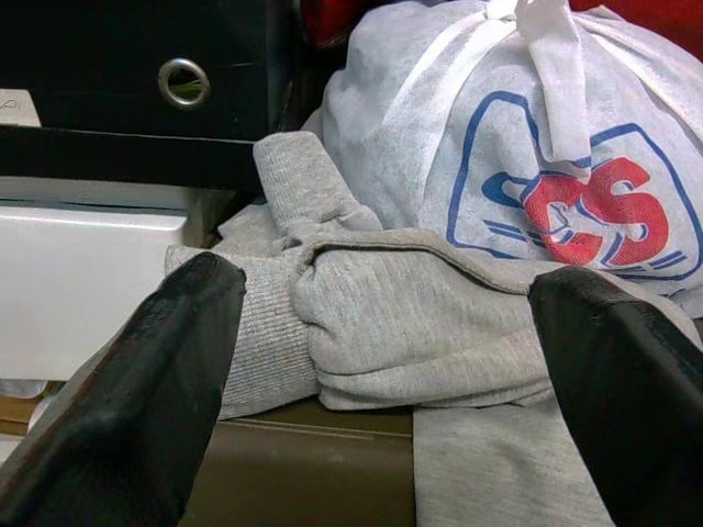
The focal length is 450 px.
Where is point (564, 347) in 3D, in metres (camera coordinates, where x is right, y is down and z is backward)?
(0.043, 0.018, -0.089)

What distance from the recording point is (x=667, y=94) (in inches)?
11.25

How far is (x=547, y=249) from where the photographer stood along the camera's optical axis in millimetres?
257

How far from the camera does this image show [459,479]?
0.584 feet

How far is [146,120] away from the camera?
245 mm

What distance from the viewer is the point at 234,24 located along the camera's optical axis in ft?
0.73

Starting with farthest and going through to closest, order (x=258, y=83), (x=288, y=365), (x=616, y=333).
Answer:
(x=258, y=83), (x=288, y=365), (x=616, y=333)

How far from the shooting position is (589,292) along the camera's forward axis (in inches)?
3.24

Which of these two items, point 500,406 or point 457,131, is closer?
point 500,406

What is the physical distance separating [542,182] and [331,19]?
23.9cm

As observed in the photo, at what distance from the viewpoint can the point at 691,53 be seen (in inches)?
12.78

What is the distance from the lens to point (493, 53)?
10.59 inches

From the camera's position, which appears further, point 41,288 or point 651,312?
point 41,288

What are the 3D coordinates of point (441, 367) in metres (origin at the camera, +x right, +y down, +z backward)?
(0.036, 0.043, -0.173)

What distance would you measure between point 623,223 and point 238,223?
224 millimetres

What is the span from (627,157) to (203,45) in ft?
0.79

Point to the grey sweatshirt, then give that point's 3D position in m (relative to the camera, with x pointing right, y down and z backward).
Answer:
(417, 317), at (0.026, 0.023, -0.170)

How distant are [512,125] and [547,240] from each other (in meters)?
0.07
